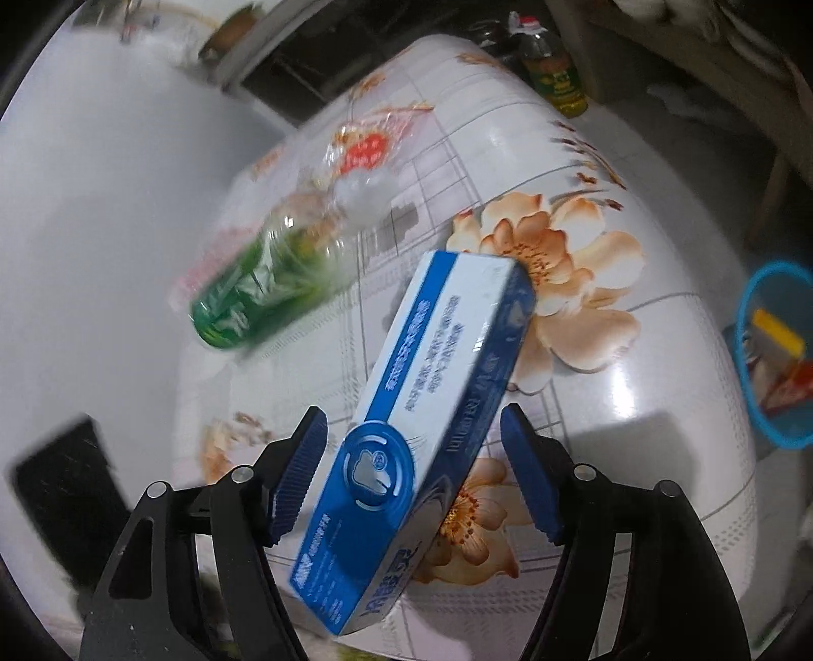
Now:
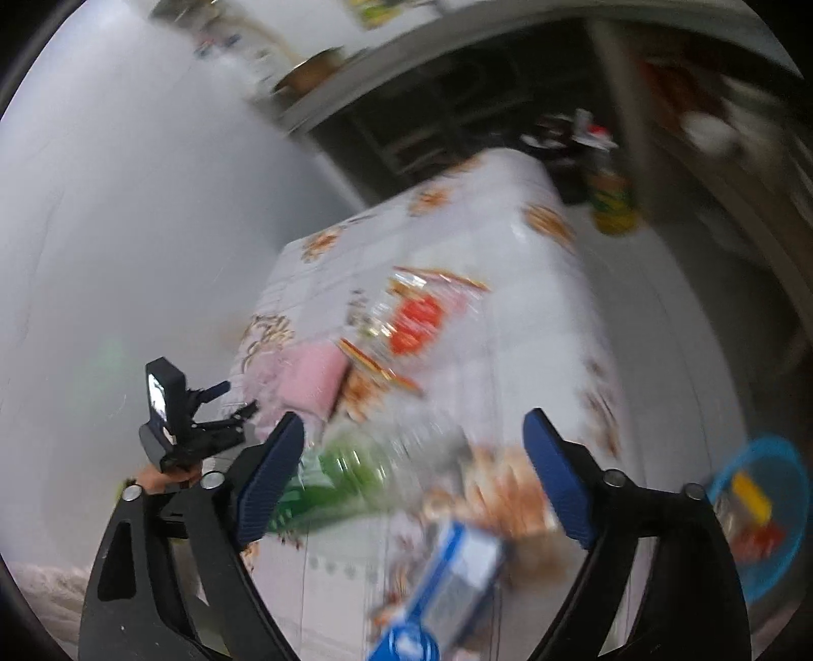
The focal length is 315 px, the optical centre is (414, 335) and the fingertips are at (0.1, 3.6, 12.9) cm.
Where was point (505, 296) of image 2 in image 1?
[452, 104]
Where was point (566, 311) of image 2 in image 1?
[518, 95]
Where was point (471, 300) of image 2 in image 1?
[417, 120]
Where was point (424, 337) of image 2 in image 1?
[373, 162]
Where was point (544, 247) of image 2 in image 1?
[483, 70]
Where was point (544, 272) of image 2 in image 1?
[487, 80]
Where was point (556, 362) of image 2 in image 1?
[521, 122]
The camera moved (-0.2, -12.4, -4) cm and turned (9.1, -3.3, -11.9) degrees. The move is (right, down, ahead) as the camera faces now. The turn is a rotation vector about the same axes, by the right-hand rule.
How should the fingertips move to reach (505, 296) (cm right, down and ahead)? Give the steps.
Same point in image 1: (452, 104)
Lens distortion: too large to triangulate
Depth by eye ~ 30.0 cm
Right of the camera ~ 9.0 cm
Down from the camera ~ -3.9 cm
Offset = (right, down, depth) - fingertips = (9.0, -3.9, 30.0) - (0.1, 3.6, 12.9) = (8.9, -7.5, 17.1) cm
Between the fingers? no
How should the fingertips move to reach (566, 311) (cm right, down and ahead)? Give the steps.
Same point in image 1: (518, 95)
Lens distortion: too large to triangulate
Depth by eye ~ 25.9 cm
Right of the camera ~ 13.6 cm
Down from the camera ~ -2.2 cm
Offset = (right, down, depth) - fingertips = (13.6, -2.2, 25.9) - (0.1, 3.6, 12.9) = (13.5, -5.8, 13.0) cm
Between the fingers? no
